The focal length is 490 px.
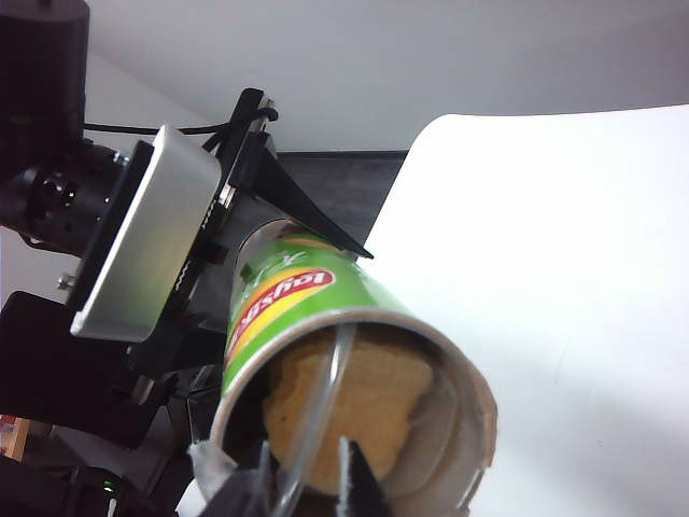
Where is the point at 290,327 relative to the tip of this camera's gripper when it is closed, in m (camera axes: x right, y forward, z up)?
(-0.006, 0.023, 0.020)

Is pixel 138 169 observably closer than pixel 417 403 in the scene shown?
No

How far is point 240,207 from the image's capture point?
0.24m

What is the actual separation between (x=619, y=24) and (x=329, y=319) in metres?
0.96

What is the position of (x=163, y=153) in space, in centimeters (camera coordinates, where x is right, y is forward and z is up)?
(-6.4, 16.7, 3.5)

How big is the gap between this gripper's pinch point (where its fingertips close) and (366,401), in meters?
0.04

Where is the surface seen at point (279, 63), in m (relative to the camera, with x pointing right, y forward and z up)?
(-0.242, 1.668, 0.658)

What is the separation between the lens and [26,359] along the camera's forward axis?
168.9 cm

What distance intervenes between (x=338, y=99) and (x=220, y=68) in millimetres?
554

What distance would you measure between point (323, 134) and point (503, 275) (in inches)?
70.18

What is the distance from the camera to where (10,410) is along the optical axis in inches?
65.60

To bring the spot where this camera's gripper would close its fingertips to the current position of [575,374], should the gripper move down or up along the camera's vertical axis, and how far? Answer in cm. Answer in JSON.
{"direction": "down", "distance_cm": 5.0}

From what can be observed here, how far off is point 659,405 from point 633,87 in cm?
87.9

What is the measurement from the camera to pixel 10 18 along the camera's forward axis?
0.18 metres

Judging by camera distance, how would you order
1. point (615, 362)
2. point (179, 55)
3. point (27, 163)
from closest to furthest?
point (27, 163) → point (615, 362) → point (179, 55)

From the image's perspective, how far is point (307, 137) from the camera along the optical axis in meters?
2.28

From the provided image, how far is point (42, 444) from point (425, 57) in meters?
2.23

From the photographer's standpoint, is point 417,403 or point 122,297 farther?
point 122,297

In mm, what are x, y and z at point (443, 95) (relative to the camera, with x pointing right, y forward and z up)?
(259, 1377, 453)

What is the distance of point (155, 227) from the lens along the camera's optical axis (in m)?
0.17

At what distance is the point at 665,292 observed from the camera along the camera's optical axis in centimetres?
34.0

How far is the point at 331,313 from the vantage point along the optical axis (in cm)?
12.0

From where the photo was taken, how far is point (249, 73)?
1.87 meters

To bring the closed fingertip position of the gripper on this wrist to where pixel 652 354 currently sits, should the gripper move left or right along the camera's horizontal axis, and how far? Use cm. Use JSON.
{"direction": "right", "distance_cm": 21.1}

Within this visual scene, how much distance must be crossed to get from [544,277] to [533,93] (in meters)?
0.89

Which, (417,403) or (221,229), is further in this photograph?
(221,229)

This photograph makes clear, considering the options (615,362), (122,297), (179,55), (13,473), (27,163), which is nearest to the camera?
(122,297)
